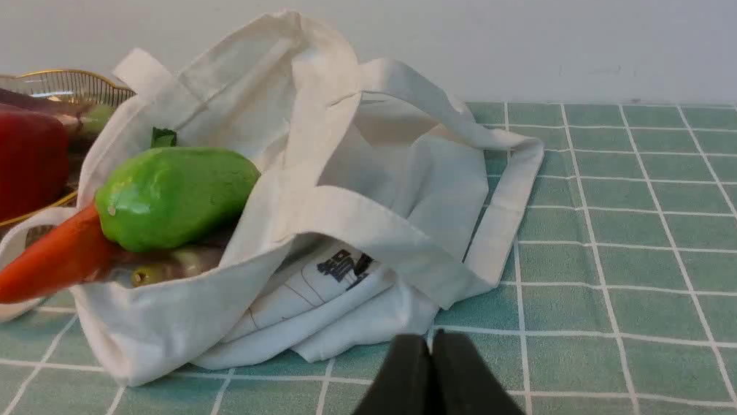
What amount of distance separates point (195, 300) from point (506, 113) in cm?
33.7

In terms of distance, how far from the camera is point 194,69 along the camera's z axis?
0.437 meters

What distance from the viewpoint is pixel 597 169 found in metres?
0.473

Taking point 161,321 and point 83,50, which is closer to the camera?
point 161,321

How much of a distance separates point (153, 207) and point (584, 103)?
0.383 meters

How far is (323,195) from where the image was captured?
301mm

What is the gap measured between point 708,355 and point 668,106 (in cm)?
29.0

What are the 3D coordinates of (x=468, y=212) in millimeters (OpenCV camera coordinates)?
(64, 3, 417)

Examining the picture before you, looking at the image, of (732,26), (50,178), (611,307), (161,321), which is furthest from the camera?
(732,26)

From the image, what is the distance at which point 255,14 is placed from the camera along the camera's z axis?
1.840 ft

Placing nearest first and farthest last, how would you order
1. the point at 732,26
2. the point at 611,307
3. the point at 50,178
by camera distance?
the point at 611,307, the point at 50,178, the point at 732,26

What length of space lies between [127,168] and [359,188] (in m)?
0.126

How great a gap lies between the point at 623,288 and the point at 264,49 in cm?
27.5

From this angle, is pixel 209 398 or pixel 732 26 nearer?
pixel 209 398

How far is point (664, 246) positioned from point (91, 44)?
1.612ft

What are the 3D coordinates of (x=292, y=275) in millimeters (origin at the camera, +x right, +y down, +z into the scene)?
(-37, 33, 327)

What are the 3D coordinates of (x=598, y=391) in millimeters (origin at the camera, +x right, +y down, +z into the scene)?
(109, 87, 311)

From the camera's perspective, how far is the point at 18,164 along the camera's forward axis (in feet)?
1.304

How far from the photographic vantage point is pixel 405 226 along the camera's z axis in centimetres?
29.4

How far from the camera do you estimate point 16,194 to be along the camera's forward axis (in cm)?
39.8

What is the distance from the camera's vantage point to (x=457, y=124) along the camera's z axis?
446 mm

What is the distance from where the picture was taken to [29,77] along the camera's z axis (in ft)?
1.743
